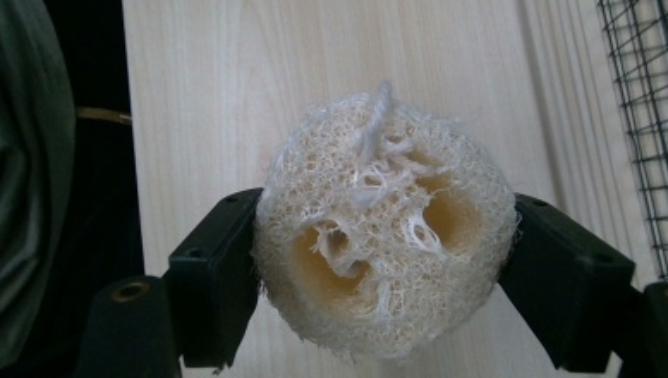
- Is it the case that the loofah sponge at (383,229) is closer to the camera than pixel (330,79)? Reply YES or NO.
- YES
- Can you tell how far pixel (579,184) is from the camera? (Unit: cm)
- 17 cm
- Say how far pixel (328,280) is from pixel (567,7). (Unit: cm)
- 19 cm
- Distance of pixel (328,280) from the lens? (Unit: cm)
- 7 cm
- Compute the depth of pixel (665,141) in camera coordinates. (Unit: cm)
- 17 cm
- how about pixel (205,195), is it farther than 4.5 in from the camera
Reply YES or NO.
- YES
